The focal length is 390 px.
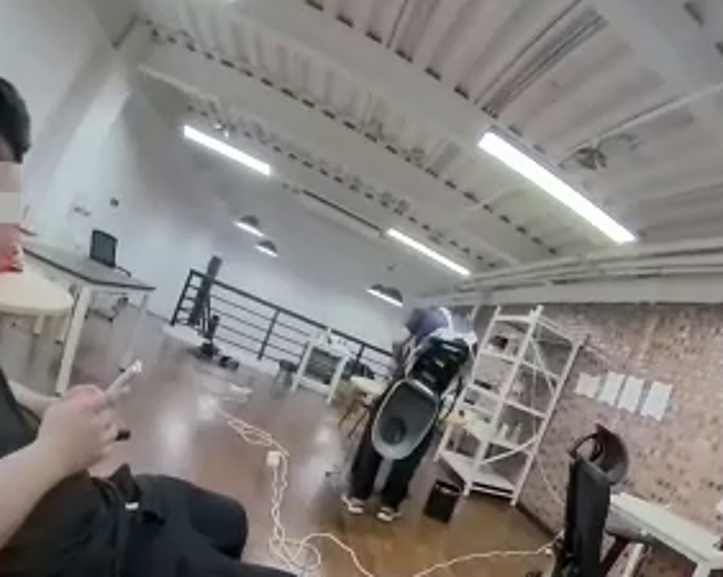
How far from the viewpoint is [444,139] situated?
11.647 ft

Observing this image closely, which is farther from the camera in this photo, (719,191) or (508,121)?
(508,121)

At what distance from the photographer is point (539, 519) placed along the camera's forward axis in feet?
8.71

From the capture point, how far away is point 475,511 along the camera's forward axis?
105.89 inches

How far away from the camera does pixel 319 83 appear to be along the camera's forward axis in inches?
147.85

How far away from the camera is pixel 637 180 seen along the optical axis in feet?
7.84

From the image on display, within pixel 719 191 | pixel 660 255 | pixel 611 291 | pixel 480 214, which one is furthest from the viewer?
pixel 480 214

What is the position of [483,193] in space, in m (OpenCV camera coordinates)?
(1.213, -1.048, 4.089)

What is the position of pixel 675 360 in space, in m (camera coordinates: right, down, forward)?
(2.192, 0.421, 2.106)

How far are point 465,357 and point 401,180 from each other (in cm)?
276.5

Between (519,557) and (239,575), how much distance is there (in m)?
2.21

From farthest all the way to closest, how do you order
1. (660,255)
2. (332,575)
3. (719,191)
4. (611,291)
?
(611,291) → (660,255) → (719,191) → (332,575)

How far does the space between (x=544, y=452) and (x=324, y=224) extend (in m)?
3.79

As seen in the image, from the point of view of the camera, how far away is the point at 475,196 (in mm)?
4220

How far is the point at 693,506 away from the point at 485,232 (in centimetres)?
365.0

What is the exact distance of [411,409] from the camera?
84.00 inches

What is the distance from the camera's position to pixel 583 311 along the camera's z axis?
11.566ft

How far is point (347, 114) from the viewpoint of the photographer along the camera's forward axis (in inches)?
159.44

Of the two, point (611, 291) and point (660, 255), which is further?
point (611, 291)

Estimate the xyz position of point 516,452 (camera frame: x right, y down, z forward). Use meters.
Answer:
(1.397, 1.556, 3.262)

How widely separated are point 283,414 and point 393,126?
2882mm

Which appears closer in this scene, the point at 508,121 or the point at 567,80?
the point at 567,80

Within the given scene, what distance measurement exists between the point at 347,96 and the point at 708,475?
4213mm
